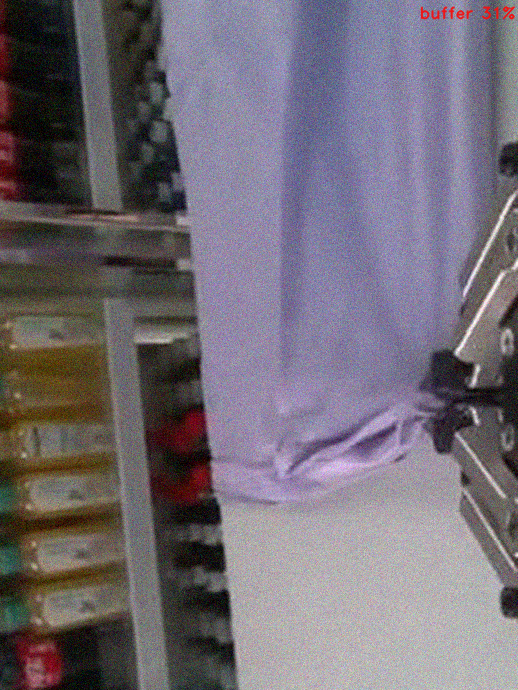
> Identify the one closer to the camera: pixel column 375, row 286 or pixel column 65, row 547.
pixel column 375, row 286
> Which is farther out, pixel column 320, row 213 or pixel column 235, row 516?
pixel column 235, row 516
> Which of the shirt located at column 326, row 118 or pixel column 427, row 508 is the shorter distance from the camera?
pixel column 427, row 508
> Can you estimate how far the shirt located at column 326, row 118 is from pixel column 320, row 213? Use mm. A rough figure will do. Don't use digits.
forty-one millimetres
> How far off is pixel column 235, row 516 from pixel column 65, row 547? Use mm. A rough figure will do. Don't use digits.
five hundred forty-eight millimetres
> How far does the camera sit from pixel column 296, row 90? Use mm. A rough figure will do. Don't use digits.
three hundred twenty-one millimetres
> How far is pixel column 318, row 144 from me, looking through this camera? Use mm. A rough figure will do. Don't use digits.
three hundred thirteen millimetres
